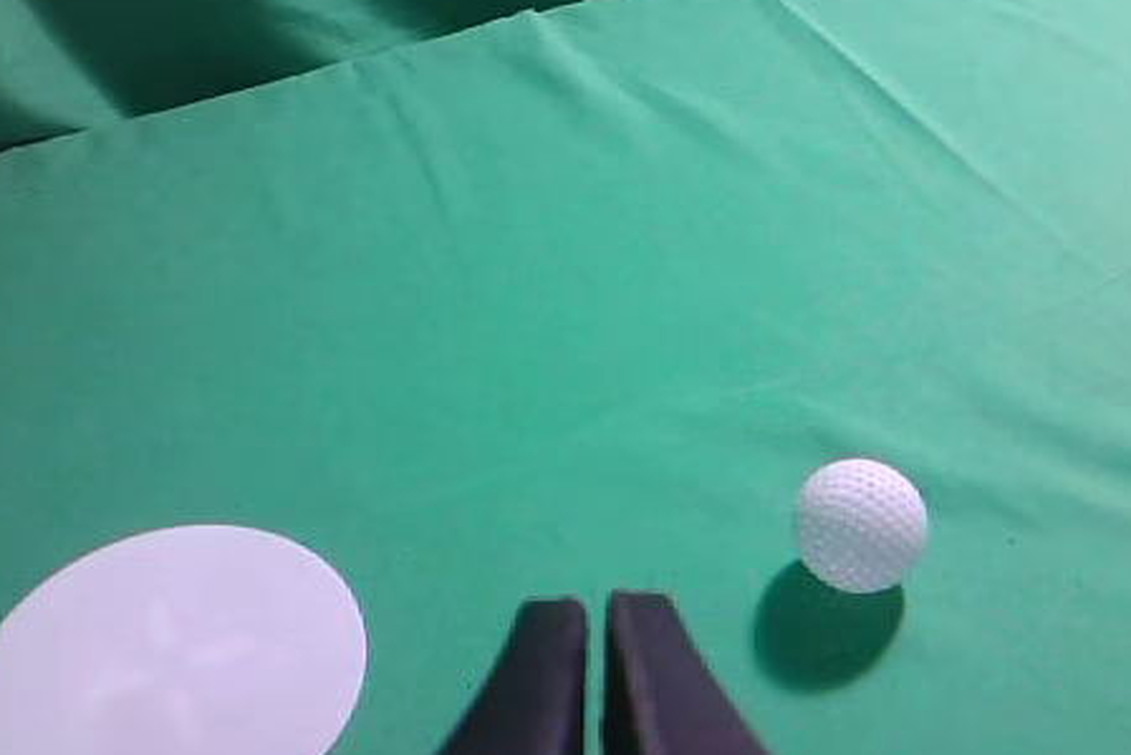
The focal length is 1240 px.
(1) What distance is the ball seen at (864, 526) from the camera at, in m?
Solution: About 0.361 m from the camera.
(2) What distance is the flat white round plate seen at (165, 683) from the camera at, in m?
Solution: About 0.387 m from the camera.
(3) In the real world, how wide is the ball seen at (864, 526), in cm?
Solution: Maybe 3.7 cm.
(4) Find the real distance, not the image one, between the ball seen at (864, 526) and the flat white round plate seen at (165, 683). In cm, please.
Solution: Best guess: 21.9 cm.
